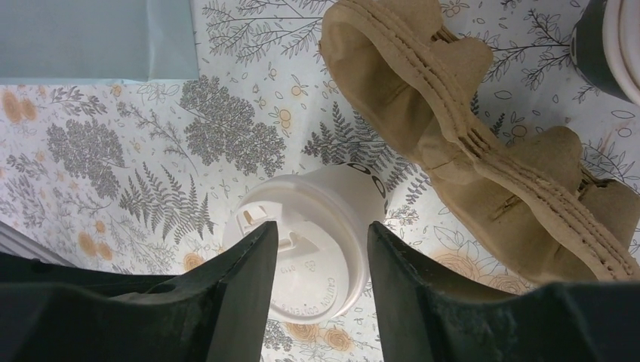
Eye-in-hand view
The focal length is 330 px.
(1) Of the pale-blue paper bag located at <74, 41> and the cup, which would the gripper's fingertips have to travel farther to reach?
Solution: pale-blue paper bag
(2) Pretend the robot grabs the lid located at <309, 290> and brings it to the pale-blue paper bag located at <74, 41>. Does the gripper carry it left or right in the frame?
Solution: left
